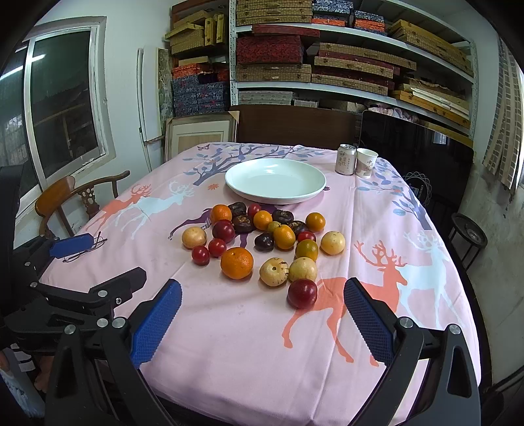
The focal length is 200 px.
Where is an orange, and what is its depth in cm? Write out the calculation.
Position in the image: (237, 261)
Edge pixels: (220, 263), (253, 263)
Apparent size = 253 − 220 = 33 px
True size ≈ 4.8 cm
Distance = focal length × true size / apparent size = 200 × 4.8 / 33 = 29.1 cm
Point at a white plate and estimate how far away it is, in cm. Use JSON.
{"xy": [270, 181], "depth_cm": 54.4}
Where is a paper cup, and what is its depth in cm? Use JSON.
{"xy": [366, 157], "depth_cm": 53.8}
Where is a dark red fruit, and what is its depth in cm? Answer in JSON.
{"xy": [303, 292], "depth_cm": 24.7}
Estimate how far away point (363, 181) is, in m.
0.558
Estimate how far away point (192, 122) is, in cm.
140.0
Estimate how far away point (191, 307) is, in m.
0.252
